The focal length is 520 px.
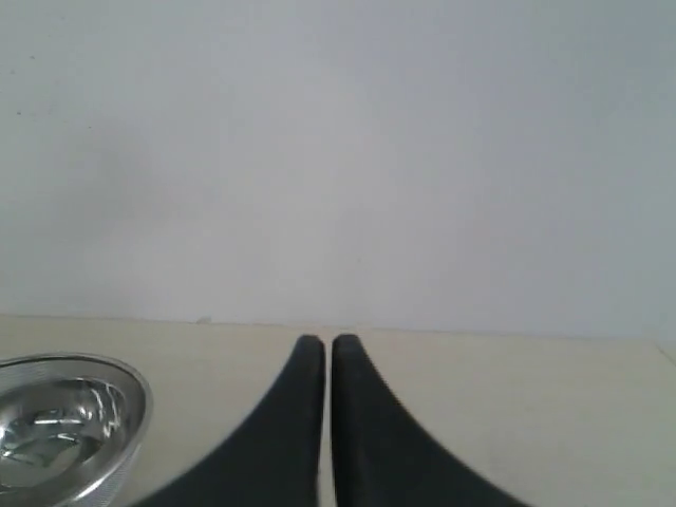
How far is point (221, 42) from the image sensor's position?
1.924ft

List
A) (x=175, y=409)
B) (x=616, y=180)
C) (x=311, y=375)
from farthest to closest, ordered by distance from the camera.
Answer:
(x=616, y=180) > (x=175, y=409) > (x=311, y=375)

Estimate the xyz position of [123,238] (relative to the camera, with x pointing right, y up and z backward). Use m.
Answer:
(-0.276, -0.009, -0.676)

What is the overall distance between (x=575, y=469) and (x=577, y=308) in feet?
0.85

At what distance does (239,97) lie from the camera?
604mm

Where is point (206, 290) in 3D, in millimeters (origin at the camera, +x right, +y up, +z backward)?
(-172, -79, -691)

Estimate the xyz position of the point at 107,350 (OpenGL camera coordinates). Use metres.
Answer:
(-0.277, -0.144, -0.635)

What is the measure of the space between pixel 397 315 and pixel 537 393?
19.5 centimetres

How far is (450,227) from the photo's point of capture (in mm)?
633

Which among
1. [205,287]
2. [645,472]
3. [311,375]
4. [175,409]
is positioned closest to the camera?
[311,375]

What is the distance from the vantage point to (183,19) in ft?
1.91

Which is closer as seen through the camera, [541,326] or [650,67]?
[650,67]

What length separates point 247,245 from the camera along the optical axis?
66.4cm

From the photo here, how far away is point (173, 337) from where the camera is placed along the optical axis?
663 millimetres

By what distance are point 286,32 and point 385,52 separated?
0.362ft

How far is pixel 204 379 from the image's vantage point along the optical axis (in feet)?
1.88

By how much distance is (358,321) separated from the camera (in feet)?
2.26

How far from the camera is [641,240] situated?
0.62m

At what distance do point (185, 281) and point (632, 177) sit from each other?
0.56 meters

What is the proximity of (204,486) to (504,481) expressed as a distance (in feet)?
1.43

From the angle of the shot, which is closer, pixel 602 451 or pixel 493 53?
pixel 602 451

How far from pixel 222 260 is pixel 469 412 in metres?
0.35

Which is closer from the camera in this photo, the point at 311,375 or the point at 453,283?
the point at 311,375
